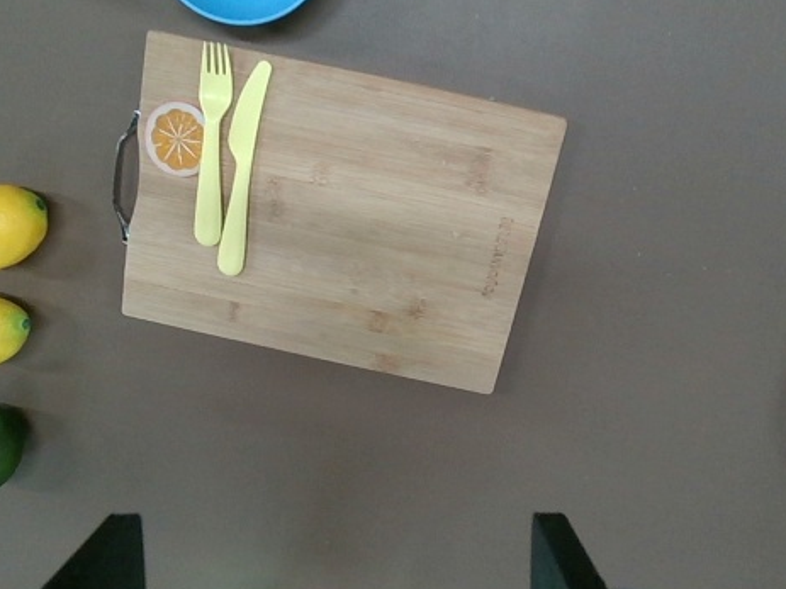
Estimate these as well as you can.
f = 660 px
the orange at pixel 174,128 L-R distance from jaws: left: 15.4 centimetres
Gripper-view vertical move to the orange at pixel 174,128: up
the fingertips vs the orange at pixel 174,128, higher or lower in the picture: lower
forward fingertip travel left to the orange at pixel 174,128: 36.8 centimetres
